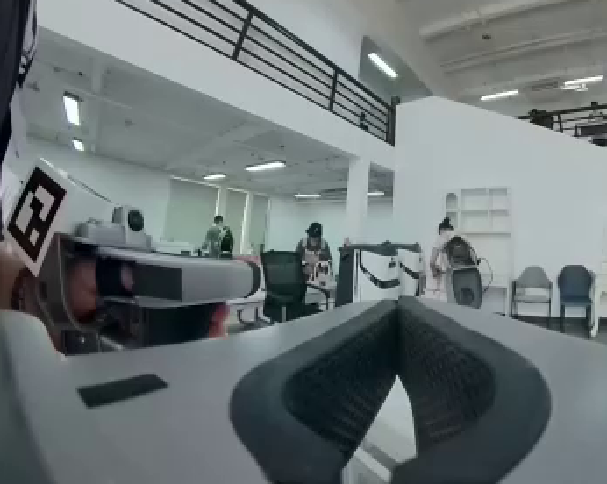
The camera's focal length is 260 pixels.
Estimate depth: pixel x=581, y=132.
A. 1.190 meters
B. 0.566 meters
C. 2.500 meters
C.
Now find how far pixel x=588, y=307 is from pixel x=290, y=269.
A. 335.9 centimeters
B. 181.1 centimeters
A.
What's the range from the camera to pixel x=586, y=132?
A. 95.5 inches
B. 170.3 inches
A.
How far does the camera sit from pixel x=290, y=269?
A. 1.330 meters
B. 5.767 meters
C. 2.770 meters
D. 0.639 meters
C.
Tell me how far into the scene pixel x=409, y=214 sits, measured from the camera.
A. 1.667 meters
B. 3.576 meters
B.
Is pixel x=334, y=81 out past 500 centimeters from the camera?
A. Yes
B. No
B.
